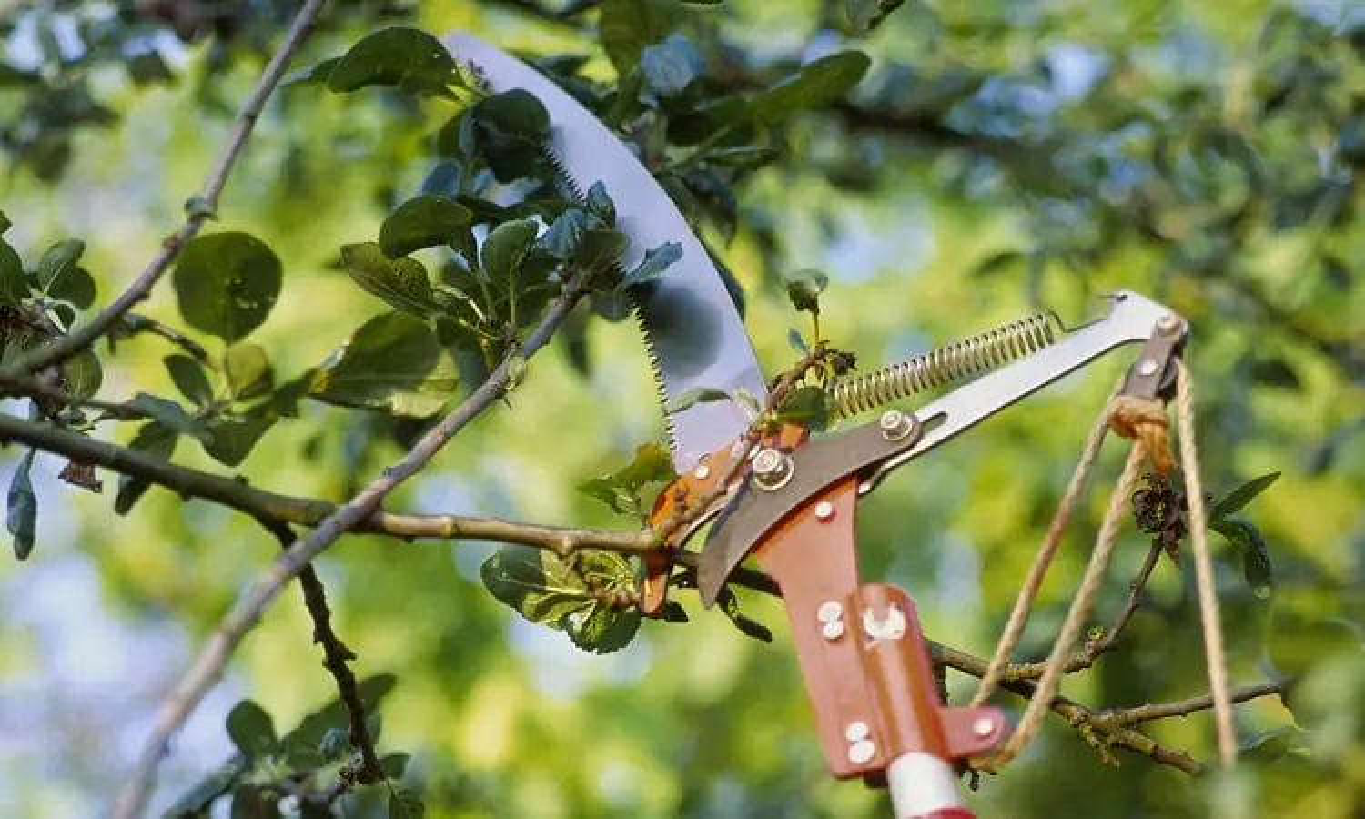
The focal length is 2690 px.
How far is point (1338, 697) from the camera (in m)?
1.291
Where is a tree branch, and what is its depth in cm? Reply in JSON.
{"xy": [312, 548], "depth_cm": 129.5}
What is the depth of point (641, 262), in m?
1.538
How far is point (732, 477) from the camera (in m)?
1.423
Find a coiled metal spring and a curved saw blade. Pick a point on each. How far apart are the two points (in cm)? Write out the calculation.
Coiled metal spring: at (945, 364), depth ≈ 144.1 cm
Curved saw blade: at (648, 221), depth ≈ 158.9 cm
Offset across the image ≈ 18.3 cm
Depth offset = 158.9 - 144.1 = 14.8 cm
Distance = √(offset across the image² + depth offset²) = √(18.3² + 14.8²) = 23.5 cm
